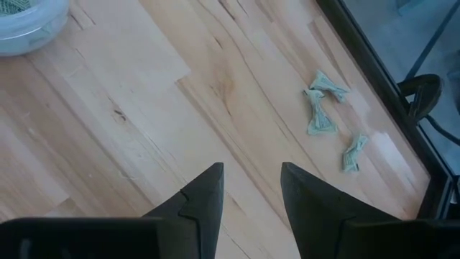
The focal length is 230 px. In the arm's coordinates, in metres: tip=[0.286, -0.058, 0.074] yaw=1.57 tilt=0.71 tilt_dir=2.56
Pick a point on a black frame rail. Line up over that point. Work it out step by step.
Black frame rail: pixel (374, 65)
Going straight down, the gripper lands at: (194, 175)
Offset right in the image ≈ 0.251 m
Offset up in the image ≈ 0.155 m
Image right, in the arm's axes = (cos(yaw), sin(yaw)) = (cos(1.57), sin(1.57)) = (0.001, 1.000)
Image up, in the arm's axes = (-sin(yaw), cos(yaw)) = (-1.000, 0.001)
Move = offset right × image right + offset up × image up = 0.251 × (0.001, 1.000) + 0.155 × (-1.000, 0.001) = (-0.155, 0.251) m
New position = tip + move = (0.286, -0.058) + (-0.155, 0.251) = (0.131, 0.193) m
Length of the move = √((-0.155)² + 0.251²) = 0.295 m
Lined up before moving (within 0.02 m)? 0.295 ≥ 0.02, so no
